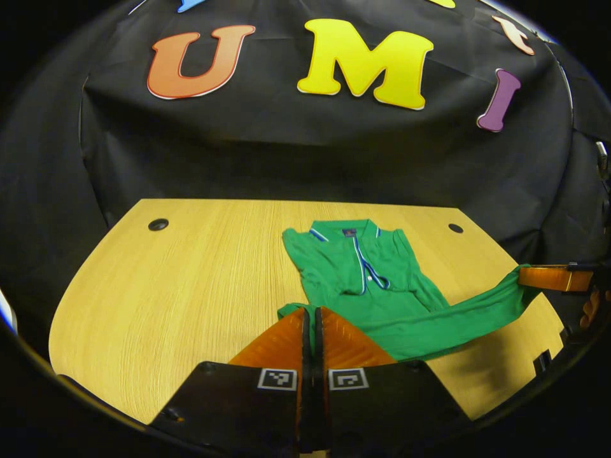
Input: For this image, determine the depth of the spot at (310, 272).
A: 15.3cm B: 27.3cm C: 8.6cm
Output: B
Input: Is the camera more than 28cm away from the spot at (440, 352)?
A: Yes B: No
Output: B
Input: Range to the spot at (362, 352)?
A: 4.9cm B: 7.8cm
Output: B
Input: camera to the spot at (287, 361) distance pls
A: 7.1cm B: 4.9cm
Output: A
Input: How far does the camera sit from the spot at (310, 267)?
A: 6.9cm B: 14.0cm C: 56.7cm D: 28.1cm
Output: D
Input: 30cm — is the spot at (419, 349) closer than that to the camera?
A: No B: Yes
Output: B
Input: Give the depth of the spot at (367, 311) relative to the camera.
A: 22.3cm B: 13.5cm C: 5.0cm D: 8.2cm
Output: A
